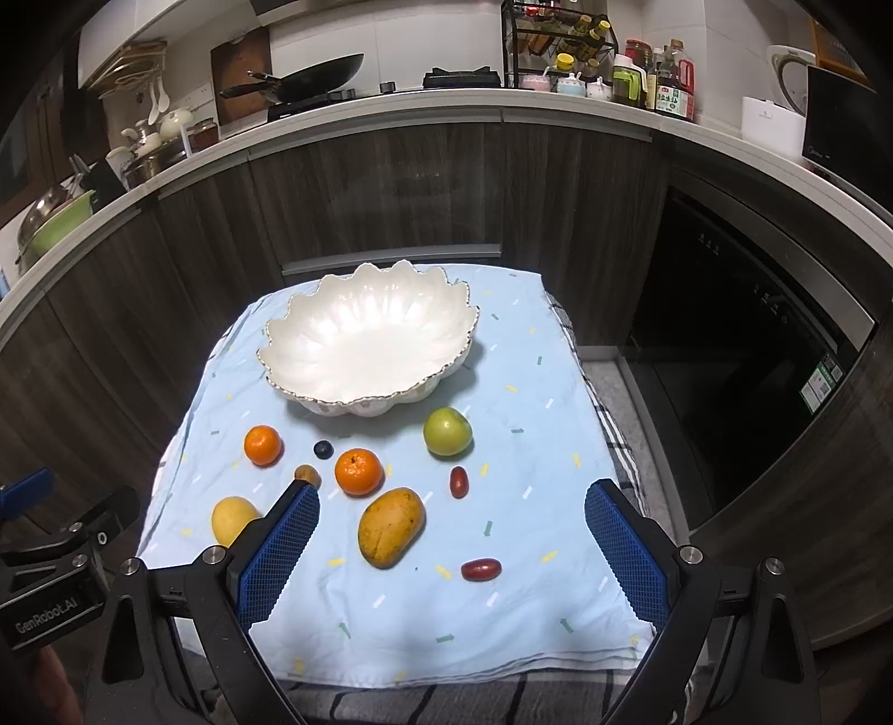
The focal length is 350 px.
Q: Relative to the white scalloped bowl at (373, 341), is the round yellow lemon at (234, 512) farther from or closer to the camera?
A: Closer
Q: In terms of the image's left and right, which way does the green apple at (447, 431) go to reach the round yellow lemon at (234, 512)?
A: Left
Q: Destination is the white scalloped bowl at (373, 341). Moving the green apple at (447, 431) there: closer to the camera or farther from the camera?
A: Farther
Q: Against the white scalloped bowl at (373, 341), is the round yellow lemon at (234, 512) positioned right or left in this shot?
A: Left
Q: Is the width of the green apple at (447, 431) smaller than 100 mm?
A: Yes
Q: To put the white scalloped bowl at (373, 341) at the round yellow lemon at (234, 512), which way in the frame must it move? Answer with up or down.
A: Down
